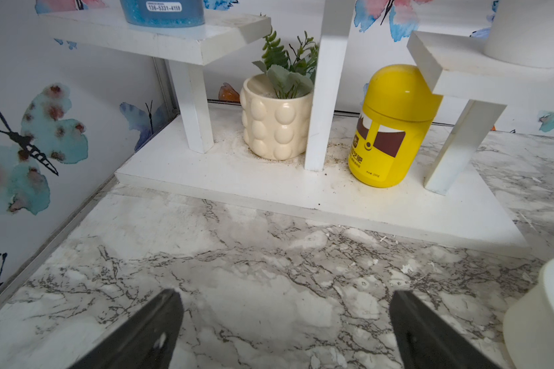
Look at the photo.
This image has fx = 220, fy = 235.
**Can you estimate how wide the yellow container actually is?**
6.7 cm or so.

